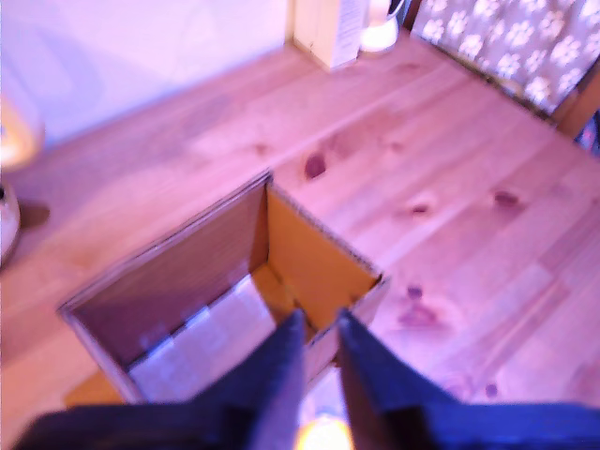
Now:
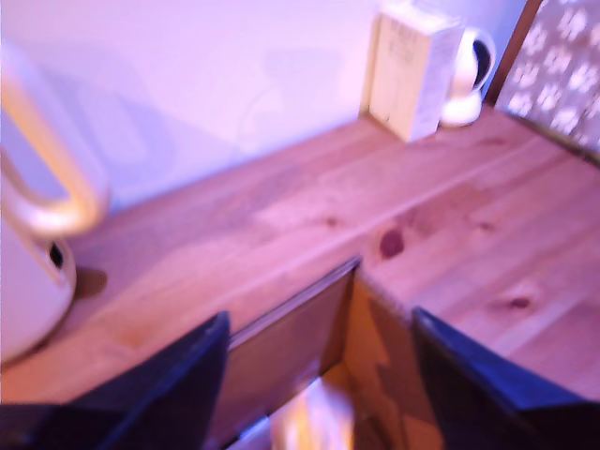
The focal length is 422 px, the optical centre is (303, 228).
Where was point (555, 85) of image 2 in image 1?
[463, 10]
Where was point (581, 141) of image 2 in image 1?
[484, 64]
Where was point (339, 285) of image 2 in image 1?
[257, 195]
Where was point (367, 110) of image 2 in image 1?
[291, 37]
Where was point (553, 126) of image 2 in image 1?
[461, 50]
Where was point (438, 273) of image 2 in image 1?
[354, 188]
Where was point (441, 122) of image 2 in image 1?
[360, 48]
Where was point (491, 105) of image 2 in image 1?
[407, 31]
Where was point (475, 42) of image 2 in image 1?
out of view
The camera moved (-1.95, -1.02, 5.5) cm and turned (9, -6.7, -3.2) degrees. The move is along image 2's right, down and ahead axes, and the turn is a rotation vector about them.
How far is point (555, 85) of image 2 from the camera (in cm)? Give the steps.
In image 1: (463, 10)
Lens distortion: small
With the camera's turn undone = (463, 10) rotated by (-9, 6.7, 3.2) degrees = (520, 90)
Shift in x = 520 - 555 = -35 px
Pixels from centre = 520 - 303 = 217 px
Depth = (focal length · move right - pixels from centre · move ahead) / shift = (422 · (-1.95) - 217 · 5.5) / (-35) = (-822.9 - 1193.5) / (-35) = -2016.4 / (-35) = 57.6 cm
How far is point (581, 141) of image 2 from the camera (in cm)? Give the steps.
In image 1: (484, 64)
Lens distortion: small
With the camera's turn undone = (484, 64) rotated by (-9, 6.7, 3.2) degrees = (543, 141)
Shift in x = 543 - 581 = -38 px
Pixels from centre = 543 - 303 = 240 px
Depth = (focal length · move right - pixels from centre · move ahead) / shift = (422 · (-1.95) - 240 · 5.5) / (-38) = (-822.9 - 1320) / (-38) = -2142.9 / (-38) = 56.4 cm
